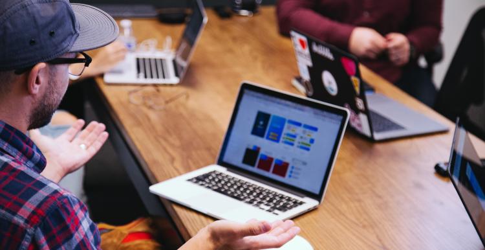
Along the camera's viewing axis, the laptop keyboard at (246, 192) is 2.0m out.
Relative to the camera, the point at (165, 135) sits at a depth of 2.3m.
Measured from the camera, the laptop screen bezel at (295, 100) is 2.1m away.
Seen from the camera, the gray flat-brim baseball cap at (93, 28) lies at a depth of 1.8m.
